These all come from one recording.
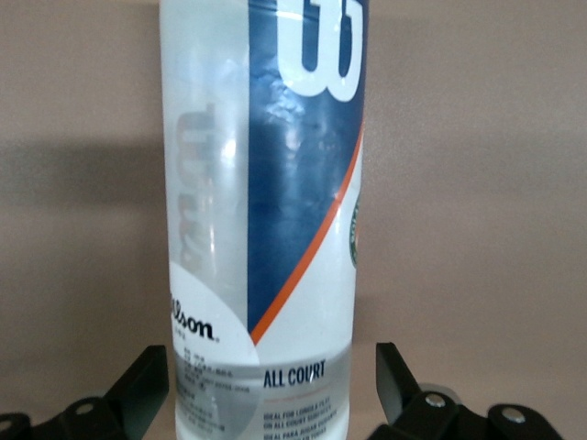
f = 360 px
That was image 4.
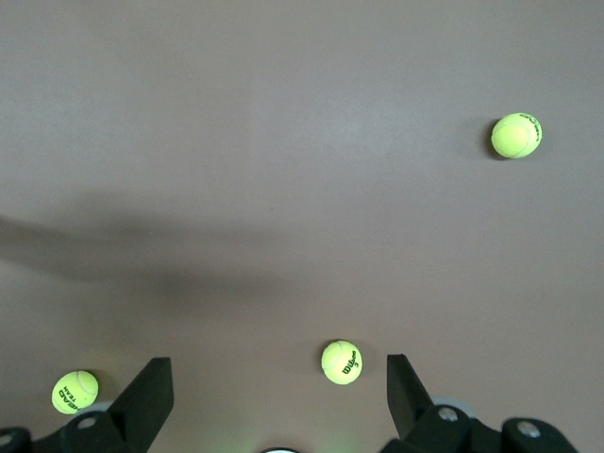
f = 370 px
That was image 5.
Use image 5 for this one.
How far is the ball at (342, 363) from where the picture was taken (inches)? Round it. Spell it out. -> twenty-three inches
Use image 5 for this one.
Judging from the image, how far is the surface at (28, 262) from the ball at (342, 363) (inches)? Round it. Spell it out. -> twenty-two inches
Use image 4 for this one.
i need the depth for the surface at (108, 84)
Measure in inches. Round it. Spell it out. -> six inches
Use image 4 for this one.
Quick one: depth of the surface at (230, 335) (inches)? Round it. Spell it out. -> four inches
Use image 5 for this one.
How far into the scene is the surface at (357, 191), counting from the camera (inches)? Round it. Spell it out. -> twenty-four inches
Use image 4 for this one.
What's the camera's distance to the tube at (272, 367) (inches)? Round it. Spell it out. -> five inches
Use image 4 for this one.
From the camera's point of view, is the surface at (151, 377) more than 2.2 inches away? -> yep
